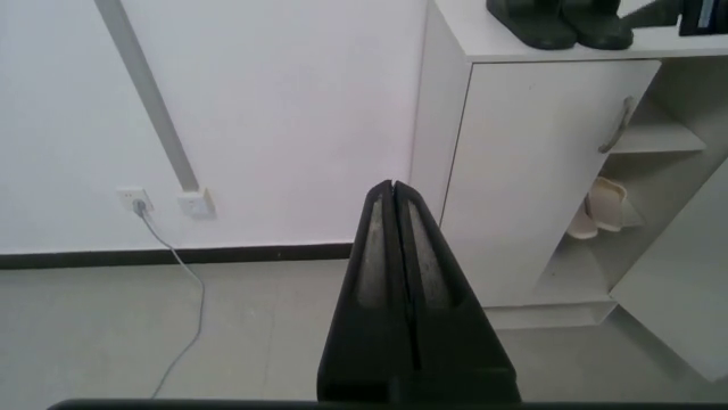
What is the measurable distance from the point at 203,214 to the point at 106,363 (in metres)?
0.407

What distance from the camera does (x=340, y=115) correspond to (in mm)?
754

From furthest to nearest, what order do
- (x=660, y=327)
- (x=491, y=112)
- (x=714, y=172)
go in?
(x=660, y=327) → (x=714, y=172) → (x=491, y=112)

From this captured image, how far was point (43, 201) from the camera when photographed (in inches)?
34.11

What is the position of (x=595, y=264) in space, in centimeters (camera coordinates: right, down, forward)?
(57.4, 12.9, 89.0)

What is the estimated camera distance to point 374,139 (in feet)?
2.615

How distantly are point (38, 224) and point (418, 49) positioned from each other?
99.5cm

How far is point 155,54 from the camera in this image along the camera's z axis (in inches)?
25.62

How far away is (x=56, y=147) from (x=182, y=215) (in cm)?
28.4

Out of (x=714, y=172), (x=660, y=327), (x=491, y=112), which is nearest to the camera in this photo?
(x=491, y=112)

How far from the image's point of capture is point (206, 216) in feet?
3.051

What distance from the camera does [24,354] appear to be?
876 millimetres

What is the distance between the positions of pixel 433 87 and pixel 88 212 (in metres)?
0.860

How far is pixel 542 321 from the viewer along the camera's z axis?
94.9 cm

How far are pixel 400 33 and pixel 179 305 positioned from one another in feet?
2.743

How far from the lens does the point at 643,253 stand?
0.730 m

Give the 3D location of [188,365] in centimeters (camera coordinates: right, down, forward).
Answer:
(-39.8, 35.8, 86.4)

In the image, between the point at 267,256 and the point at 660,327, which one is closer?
the point at 660,327

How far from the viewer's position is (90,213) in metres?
0.902

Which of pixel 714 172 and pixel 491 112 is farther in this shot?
pixel 714 172

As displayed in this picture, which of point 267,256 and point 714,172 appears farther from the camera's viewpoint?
point 267,256

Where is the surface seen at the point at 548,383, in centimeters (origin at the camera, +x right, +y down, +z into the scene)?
(44.5, 40.2, 86.0)

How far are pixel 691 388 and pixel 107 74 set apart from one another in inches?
55.76
